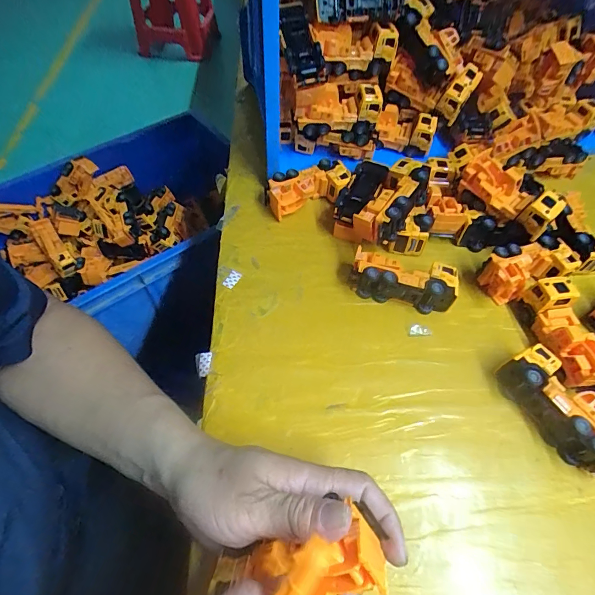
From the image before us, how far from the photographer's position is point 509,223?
15.64 inches

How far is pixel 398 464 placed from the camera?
0.983ft

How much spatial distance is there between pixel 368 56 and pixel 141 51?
90.53 inches

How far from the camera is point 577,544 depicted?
0.27 metres

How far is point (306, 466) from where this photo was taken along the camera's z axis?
9.34 inches

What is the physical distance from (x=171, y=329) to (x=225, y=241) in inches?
12.95

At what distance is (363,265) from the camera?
1.198 ft

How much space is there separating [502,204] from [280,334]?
0.27 metres

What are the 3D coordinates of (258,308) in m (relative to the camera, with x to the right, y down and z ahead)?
(-0.040, 0.011, 0.376)

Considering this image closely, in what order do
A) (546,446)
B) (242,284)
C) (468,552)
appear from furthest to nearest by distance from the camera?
1. (242,284)
2. (546,446)
3. (468,552)

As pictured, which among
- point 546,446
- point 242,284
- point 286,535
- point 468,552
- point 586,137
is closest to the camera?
point 286,535

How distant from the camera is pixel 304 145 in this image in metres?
0.47

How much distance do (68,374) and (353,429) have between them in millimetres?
238

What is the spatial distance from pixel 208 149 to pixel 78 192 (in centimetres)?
27.2

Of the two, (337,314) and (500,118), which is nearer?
(337,314)

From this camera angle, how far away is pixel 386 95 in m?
0.48

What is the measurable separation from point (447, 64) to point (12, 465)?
1.821ft

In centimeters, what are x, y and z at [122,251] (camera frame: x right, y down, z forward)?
(-31.9, -8.4, 68.1)

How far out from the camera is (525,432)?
1.039 feet

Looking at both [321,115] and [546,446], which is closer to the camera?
[546,446]

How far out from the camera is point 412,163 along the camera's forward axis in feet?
1.29

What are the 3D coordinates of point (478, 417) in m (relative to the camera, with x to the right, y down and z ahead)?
(0.156, 0.103, 0.322)

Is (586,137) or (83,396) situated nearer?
(83,396)
